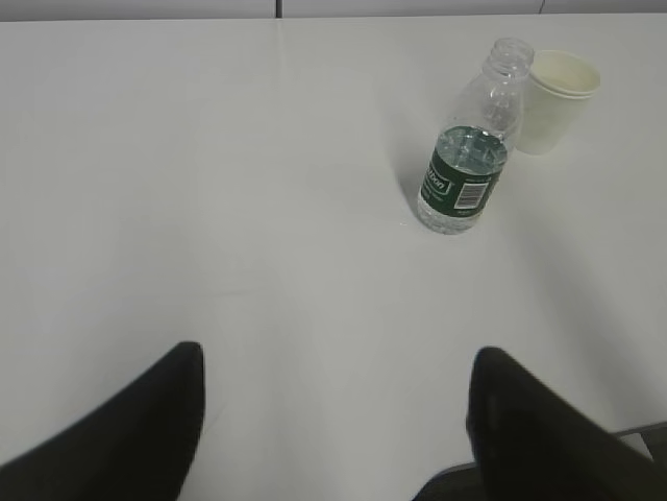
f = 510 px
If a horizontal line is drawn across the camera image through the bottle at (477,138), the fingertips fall below it.
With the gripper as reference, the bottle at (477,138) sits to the right.
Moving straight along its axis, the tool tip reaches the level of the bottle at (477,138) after 11.6 in.
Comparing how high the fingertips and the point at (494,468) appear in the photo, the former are higher.
